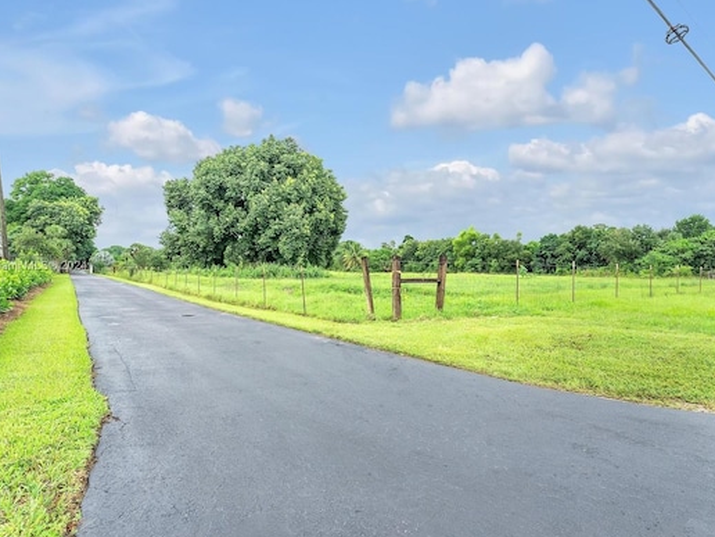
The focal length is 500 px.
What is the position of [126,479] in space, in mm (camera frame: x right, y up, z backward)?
(-1537, -1400, -3321)

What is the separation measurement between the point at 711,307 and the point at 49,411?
16382 millimetres

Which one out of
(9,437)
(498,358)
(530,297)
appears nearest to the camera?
(9,437)

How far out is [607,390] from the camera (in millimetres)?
6072

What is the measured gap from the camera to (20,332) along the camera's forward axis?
30.2ft

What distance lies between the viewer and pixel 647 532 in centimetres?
276

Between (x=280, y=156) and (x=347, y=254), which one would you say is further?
(x=347, y=254)

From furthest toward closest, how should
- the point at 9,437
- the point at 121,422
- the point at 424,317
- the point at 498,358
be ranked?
1. the point at 424,317
2. the point at 498,358
3. the point at 121,422
4. the point at 9,437

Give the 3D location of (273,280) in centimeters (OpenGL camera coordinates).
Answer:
(-485, -71, -2881)

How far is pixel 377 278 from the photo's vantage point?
29.5 m

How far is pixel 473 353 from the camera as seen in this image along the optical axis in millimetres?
7913

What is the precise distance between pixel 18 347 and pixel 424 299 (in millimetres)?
11298

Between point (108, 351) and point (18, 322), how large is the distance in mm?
4365

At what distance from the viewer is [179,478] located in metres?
3.34

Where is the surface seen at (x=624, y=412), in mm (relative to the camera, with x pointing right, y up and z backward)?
(2713, -1464, -5120)

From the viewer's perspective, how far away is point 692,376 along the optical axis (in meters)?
6.47

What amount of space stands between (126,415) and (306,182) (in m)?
32.9

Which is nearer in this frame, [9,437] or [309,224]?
[9,437]

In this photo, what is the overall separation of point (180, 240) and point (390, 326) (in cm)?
3438

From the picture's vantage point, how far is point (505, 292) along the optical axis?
64.3 ft

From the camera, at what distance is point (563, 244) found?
59325 mm

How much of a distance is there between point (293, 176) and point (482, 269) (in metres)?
34.5

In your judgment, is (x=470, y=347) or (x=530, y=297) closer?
(x=470, y=347)
